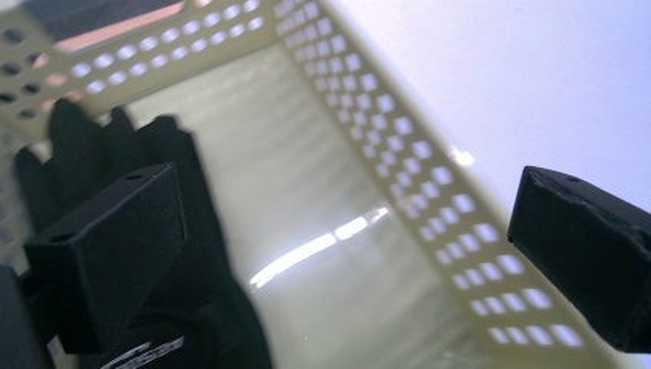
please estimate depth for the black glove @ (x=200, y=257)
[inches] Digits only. 7
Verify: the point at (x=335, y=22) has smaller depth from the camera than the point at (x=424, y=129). no
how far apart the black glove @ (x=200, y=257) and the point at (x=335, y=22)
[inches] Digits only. 6
